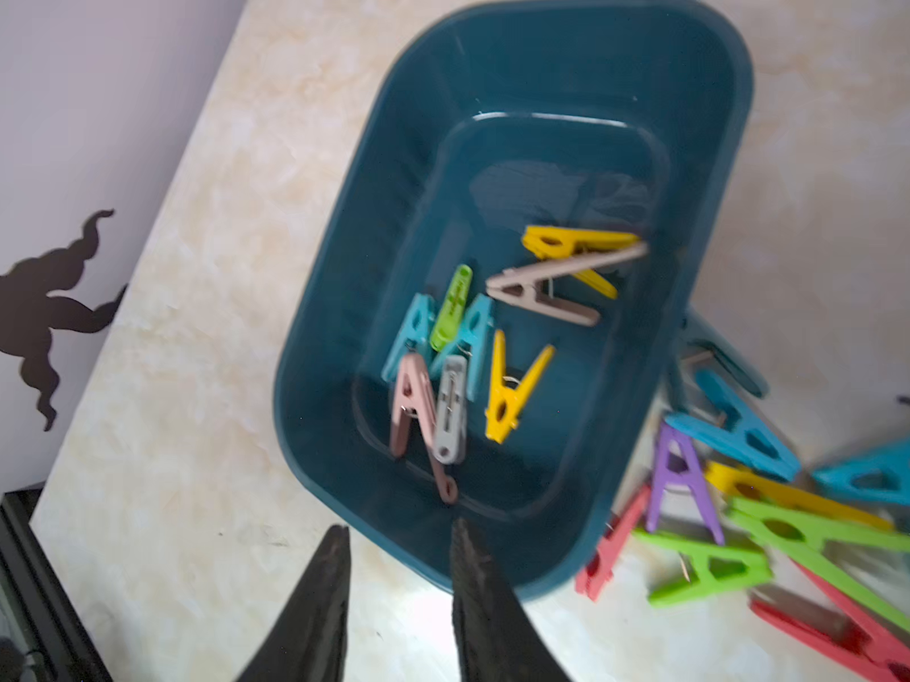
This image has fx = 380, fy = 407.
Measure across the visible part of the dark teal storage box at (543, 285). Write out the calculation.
Actual size ≈ 16.6 cm
Opposite edges: (333, 210), (679, 334)
Size in pixels = √((679 - 333)² + (334 - 210)²) = 368 px
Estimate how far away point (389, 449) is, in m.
0.235
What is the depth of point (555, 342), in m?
0.209
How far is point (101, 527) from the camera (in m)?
0.352
